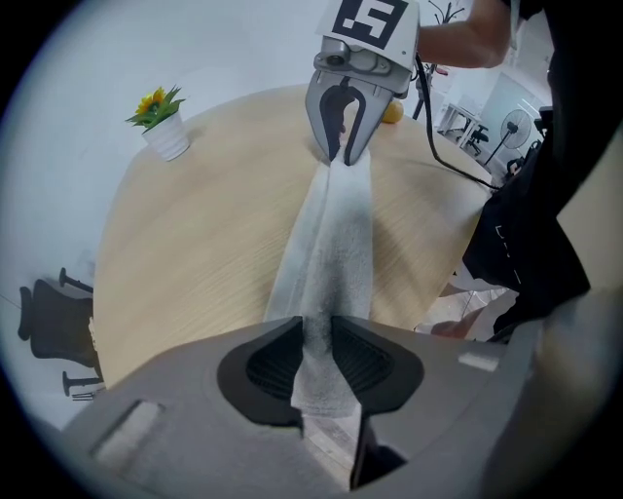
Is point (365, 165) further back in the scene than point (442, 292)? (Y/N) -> Y
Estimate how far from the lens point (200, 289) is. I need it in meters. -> Maybe 0.126 metres.
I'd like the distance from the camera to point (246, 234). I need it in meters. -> The camera is 0.153 metres from point (246, 234).
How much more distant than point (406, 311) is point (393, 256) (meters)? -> Something like 0.024 metres.
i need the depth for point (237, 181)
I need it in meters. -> Estimated at 0.193 metres.
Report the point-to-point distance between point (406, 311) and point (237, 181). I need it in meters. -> Around 0.265 metres, point to point.
